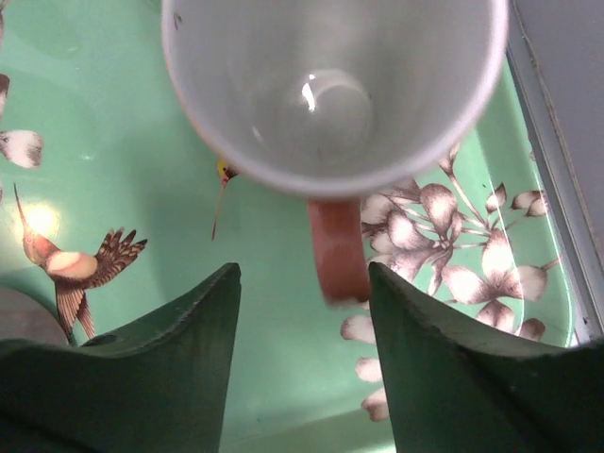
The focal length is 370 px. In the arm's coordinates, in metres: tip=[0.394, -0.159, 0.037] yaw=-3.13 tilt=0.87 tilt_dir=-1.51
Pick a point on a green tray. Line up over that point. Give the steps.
Green tray: at (126, 164)
Where the gripper would land: (305, 266)
Error right in the image ≈ -0.080 m
Error up in the image ≈ 0.046 m
Image right, in the arm's axes = (cos(yaw), sin(yaw)) = (cos(-3.13), sin(-3.13)) = (-1.000, -0.012)
Image up, in the arm's axes = (-sin(yaw), cos(yaw)) = (0.012, -1.000)
Move = error right × image right + error up × image up = -0.080 × (-1.000, -0.012) + 0.046 × (0.012, -1.000) = (0.081, -0.045) m
Goal = tip + move = (0.394, -0.159) + (0.081, -0.045) = (0.475, -0.204) m
Length of the move = √(0.081² + (-0.045)²) = 0.093 m
Lined up already (within 0.02 m)? 0.093 ≥ 0.02, so no
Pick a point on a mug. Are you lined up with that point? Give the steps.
Mug: at (330, 99)
Where the gripper would land: (305, 266)
Error right in the image ≈ 0.011 m
Error up in the image ≈ 0.065 m
Image right, in the arm's axes = (cos(yaw), sin(yaw)) = (cos(-3.13), sin(-3.13)) = (-1.000, -0.012)
Image up, in the arm's axes = (-sin(yaw), cos(yaw)) = (0.012, -1.000)
Move = error right × image right + error up × image up = 0.011 × (-1.000, -0.012) + 0.065 × (0.012, -1.000) = (-0.010, -0.065) m
Goal = tip + move = (0.394, -0.159) + (-0.010, -0.065) = (0.384, -0.224) m
Length of the move = √((-0.010)² + (-0.065)²) = 0.066 m
Lined up (within 0.02 m)? 0.066 ≥ 0.02, so no
